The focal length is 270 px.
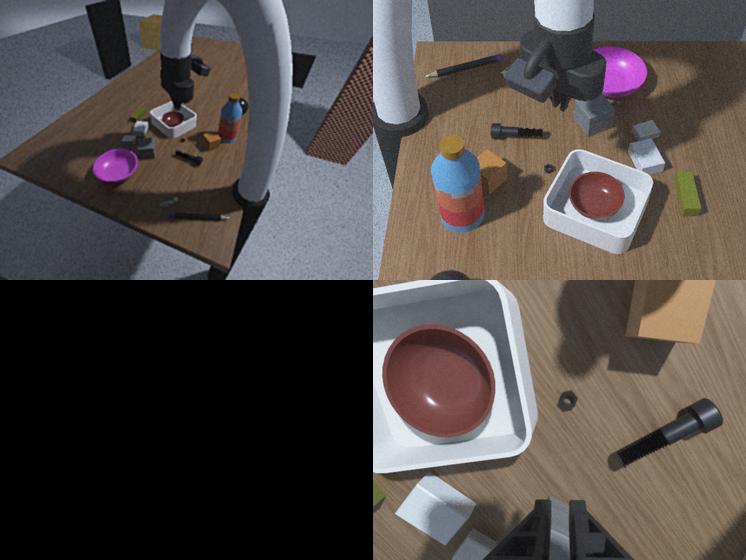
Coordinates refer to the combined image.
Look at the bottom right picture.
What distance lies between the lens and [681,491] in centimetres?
24.6

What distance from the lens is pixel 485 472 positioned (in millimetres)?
245

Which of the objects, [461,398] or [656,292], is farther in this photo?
[461,398]

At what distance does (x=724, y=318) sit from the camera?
20.4 centimetres

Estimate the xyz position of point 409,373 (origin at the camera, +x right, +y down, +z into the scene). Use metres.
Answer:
(-0.113, -0.035, 0.207)

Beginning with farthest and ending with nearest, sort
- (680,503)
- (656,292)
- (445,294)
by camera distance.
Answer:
(680,503) → (445,294) → (656,292)

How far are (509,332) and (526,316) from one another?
1.79 inches

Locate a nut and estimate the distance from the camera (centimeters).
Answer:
(569, 405), 21.9 centimeters

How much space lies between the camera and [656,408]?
22.5 cm

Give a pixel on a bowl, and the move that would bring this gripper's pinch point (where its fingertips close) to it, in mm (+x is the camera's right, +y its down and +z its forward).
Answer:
(438, 380), offset (-94, -66, 110)

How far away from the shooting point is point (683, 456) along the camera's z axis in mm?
237

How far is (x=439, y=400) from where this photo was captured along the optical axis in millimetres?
220

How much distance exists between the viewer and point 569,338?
21.1 cm

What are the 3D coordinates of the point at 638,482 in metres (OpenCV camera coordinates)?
(0.070, 0.055, 0.245)

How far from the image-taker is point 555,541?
210 millimetres

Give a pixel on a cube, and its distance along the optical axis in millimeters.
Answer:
[670,309], 167 millimeters

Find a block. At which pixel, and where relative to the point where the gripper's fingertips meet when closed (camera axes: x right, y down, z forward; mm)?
(436, 509), offset (-103, 39, 125)

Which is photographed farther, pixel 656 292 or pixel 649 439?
pixel 649 439

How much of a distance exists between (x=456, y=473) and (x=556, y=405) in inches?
4.32

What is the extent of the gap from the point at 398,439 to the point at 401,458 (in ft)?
0.096

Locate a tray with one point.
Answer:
(489, 332)

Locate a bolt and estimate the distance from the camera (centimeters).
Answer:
(675, 431), 21.0 centimeters

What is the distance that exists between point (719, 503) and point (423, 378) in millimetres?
276
